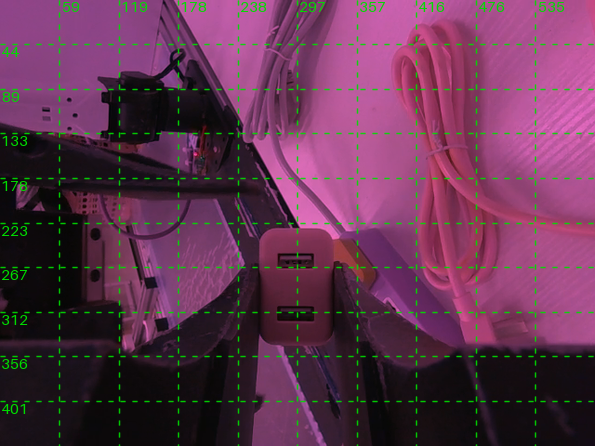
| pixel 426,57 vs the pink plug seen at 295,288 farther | pixel 426,57 |
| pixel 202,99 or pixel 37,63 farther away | pixel 37,63 |
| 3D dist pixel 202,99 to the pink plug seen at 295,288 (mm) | 501 |
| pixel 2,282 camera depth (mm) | 149 |
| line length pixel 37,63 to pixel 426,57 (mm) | 772 |
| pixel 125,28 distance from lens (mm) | 764 |
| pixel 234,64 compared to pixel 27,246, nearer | pixel 27,246 |
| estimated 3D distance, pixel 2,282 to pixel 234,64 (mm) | 438 |
